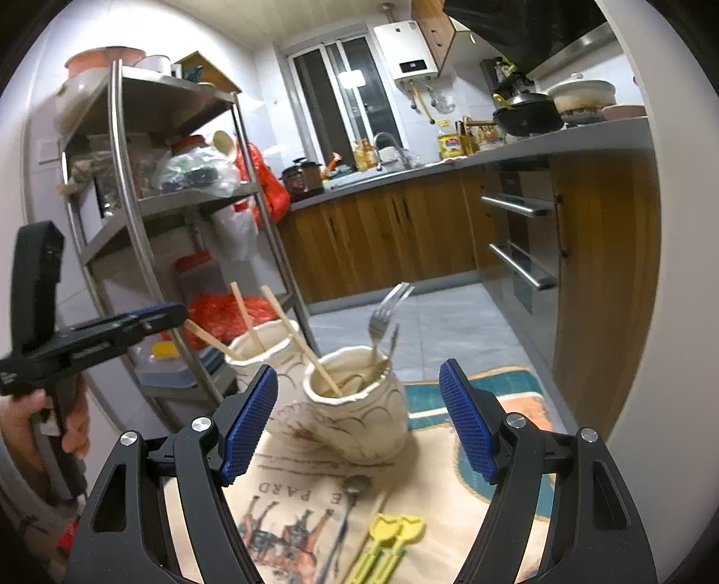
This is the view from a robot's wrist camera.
farther from camera (the spot at [242, 267] vs the spot at [282, 462]) = The spot at [242, 267].
estimated depth of the spot at [456, 306] = 1.51m.
the spot at [307, 149] depth value = 1.95m.
the spot at [375, 292] or the spot at [187, 263] in front = The spot at [187, 263].
camera-to-spot at [590, 320] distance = 0.45m.
